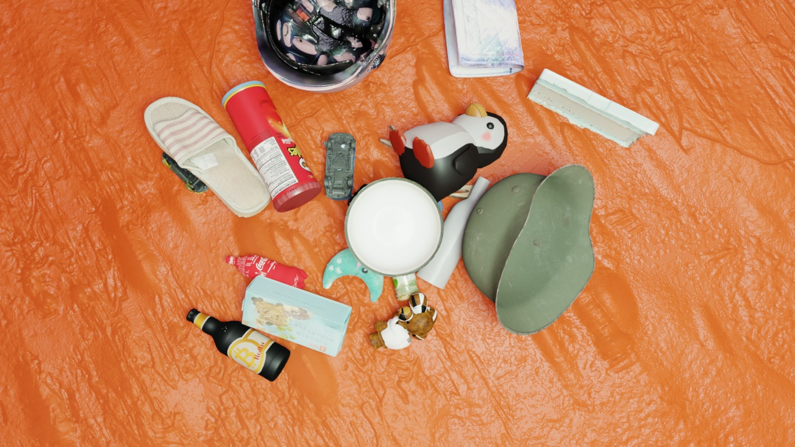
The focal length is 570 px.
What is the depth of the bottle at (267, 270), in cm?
97.3
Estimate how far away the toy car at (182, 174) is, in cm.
100.5
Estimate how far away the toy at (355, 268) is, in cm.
97.3
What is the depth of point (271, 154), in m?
0.931
